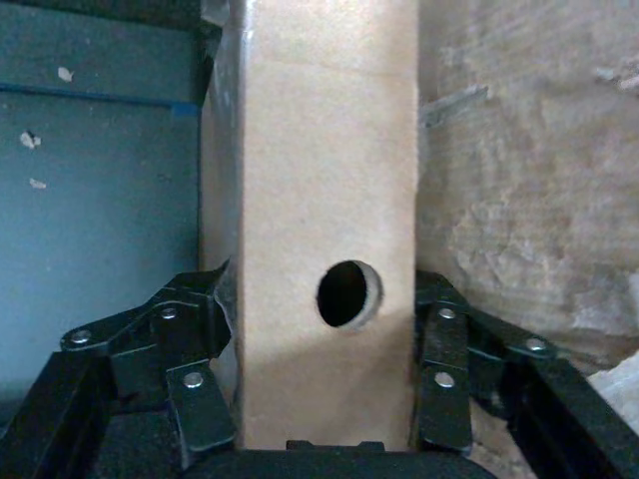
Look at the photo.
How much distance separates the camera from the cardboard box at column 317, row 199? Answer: 0.115 metres.
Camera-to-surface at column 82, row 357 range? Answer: 0.093 metres.
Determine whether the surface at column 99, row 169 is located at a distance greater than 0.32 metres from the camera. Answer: No.
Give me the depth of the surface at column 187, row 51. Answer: 0.238 metres.
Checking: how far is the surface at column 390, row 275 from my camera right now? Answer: 0.122 metres.
